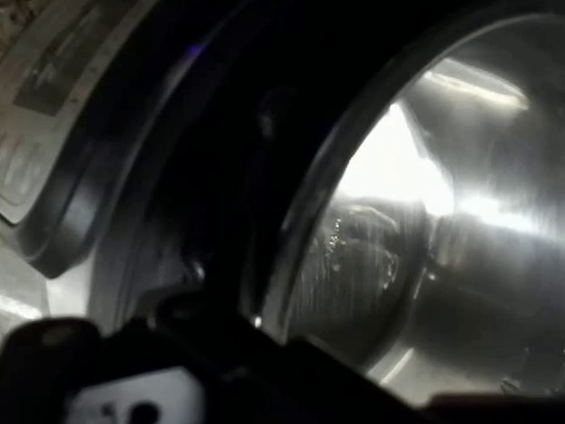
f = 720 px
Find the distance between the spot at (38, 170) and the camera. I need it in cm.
18.9 centimetres from the camera.
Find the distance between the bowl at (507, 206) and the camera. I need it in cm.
31.5 centimetres, roughly.
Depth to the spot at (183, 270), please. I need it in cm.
The depth is 16.5 centimetres.
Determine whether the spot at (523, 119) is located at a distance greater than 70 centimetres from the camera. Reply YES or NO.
NO
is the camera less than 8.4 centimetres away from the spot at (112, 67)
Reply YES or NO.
NO
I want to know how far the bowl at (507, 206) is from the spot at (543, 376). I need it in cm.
~7.3 centimetres
